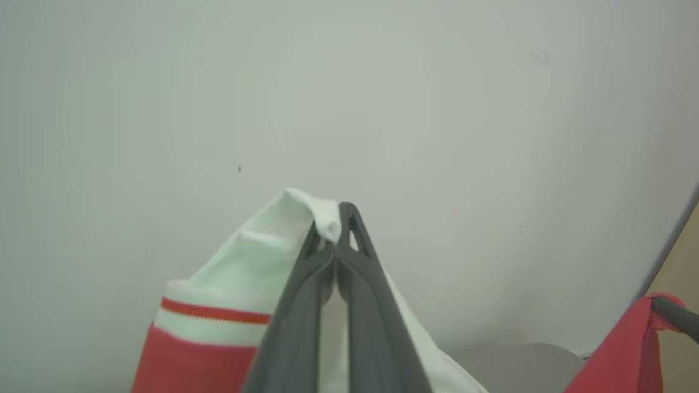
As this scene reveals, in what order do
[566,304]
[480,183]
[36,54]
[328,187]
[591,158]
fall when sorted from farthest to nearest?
[566,304], [591,158], [480,183], [328,187], [36,54]

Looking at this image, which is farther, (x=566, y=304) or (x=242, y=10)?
(x=566, y=304)

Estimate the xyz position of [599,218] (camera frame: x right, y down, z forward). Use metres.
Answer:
(0.614, 0.055, 0.748)

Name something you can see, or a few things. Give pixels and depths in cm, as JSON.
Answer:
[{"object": "plain pale wall", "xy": [333, 63], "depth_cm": 37.4}]

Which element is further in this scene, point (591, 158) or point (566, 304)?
point (566, 304)

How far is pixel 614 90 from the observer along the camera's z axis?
0.62 metres

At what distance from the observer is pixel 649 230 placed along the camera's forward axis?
879 mm

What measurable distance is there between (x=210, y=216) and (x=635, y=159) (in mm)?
947

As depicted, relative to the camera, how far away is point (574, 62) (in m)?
0.54

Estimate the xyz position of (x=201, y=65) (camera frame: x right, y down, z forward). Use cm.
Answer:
(-16.0, -14.2, 31.7)

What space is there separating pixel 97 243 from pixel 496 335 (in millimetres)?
796

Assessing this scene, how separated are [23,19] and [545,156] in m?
0.76

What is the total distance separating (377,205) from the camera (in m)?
0.46

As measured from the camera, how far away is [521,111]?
523 mm

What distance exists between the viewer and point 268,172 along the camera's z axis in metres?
0.38

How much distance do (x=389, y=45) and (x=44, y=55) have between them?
0.37 meters

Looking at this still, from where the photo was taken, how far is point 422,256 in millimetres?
533

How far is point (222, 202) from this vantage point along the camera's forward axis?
0.36 m
